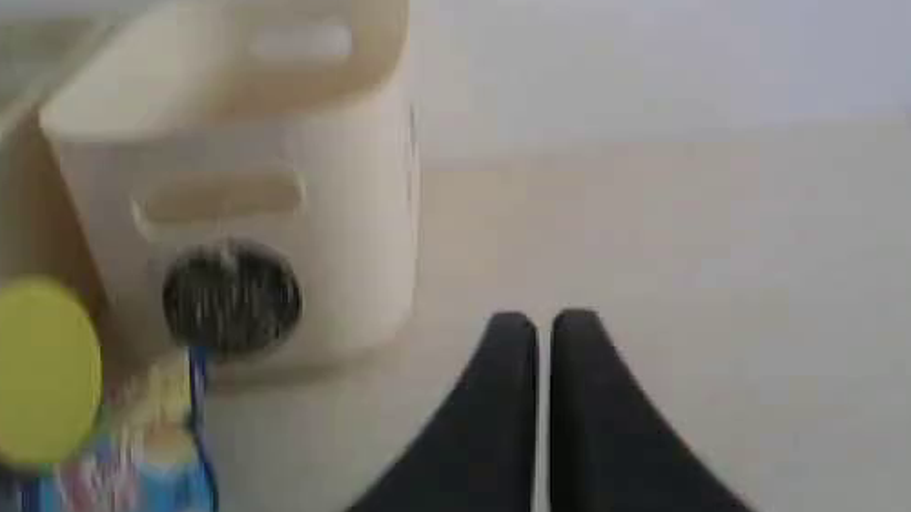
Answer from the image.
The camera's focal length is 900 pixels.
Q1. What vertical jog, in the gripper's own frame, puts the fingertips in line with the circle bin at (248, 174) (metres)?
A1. The gripper's vertical error to the circle bin at (248, 174), expressed in its own frame, is 0.092 m down.

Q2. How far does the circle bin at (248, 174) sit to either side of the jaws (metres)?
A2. Taken left-right from the claw, the circle bin at (248, 174) is located 0.137 m to the left.

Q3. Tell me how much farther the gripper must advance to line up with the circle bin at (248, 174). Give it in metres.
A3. The fingertips would draw even with the circle bin at (248, 174) after a forward move of 0.286 m.

